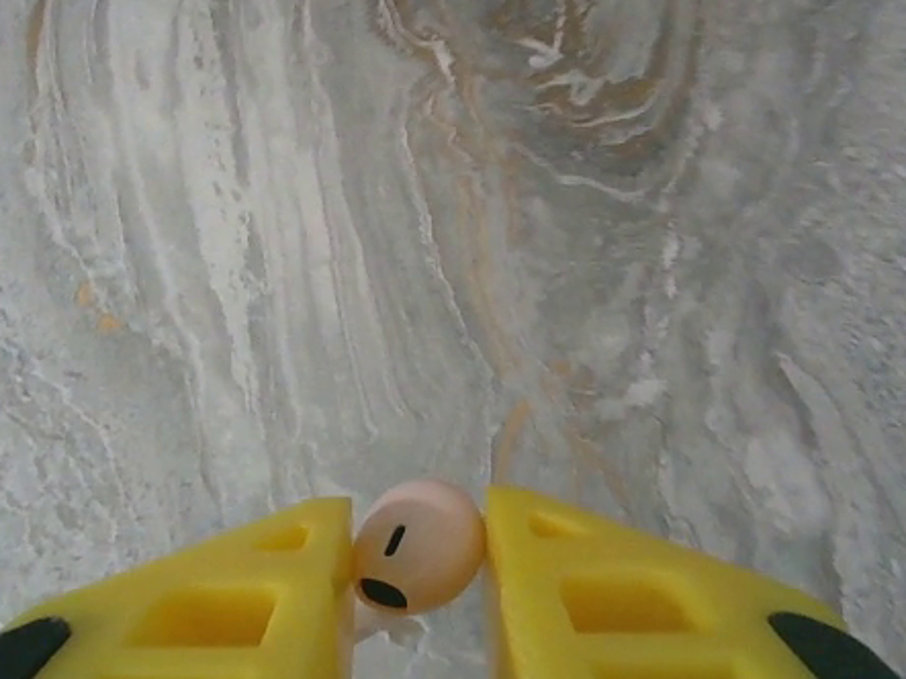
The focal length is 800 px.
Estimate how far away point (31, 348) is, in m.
0.16
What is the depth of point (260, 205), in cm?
16.8
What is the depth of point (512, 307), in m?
0.17
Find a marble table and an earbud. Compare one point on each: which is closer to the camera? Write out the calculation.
Marble table: at (162, 148), depth ≈ 16.7 cm
Earbud: at (418, 542), depth ≈ 8.8 cm
Depths: 8.8 < 16.7
Answer: earbud
